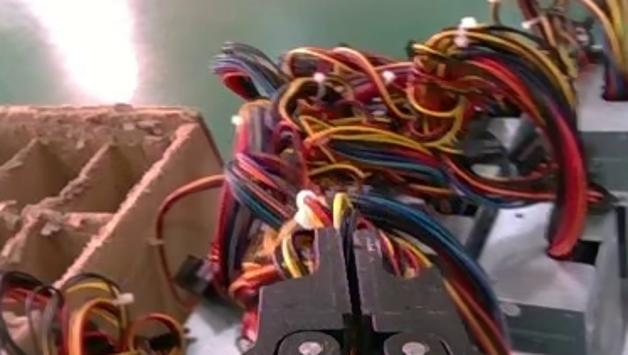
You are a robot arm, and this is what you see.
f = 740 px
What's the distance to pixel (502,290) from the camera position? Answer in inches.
15.6 in

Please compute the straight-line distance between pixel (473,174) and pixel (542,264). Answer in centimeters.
6.4 cm

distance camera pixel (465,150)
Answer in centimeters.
41.7 cm

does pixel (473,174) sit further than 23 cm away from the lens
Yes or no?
yes

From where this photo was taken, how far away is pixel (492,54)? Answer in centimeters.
37.2 cm

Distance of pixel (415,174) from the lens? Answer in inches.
16.0 in

